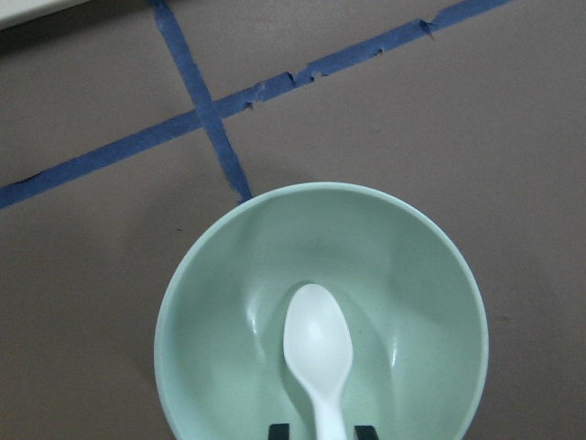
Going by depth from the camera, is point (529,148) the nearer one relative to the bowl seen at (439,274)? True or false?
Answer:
false
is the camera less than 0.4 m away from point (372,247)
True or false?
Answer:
true
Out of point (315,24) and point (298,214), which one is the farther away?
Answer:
Point (315,24) is the more distant one.
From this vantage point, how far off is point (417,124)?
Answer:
Roughly 0.230 m.
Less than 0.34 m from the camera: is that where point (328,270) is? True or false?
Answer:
true
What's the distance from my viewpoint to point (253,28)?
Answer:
It's roughly 0.222 m from the lens.
